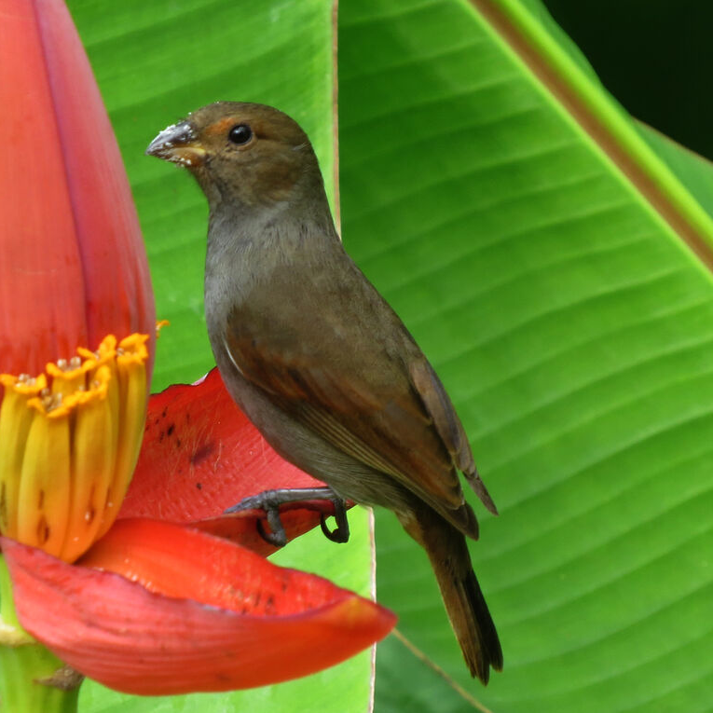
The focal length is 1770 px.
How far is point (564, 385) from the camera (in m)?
0.43
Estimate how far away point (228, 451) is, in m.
0.29
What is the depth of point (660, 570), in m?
0.43
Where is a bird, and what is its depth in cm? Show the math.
Pixel: (327, 354)
Opposite edges: (198, 111), (495, 669)
Apparent size = √((495 − 198)² + (669 − 111)²) = 632 px
Actual size ≈ 12.7 cm
Depth = focal length × actual size / apparent size = 1770 × 12.7 / 632 = 35.6 cm
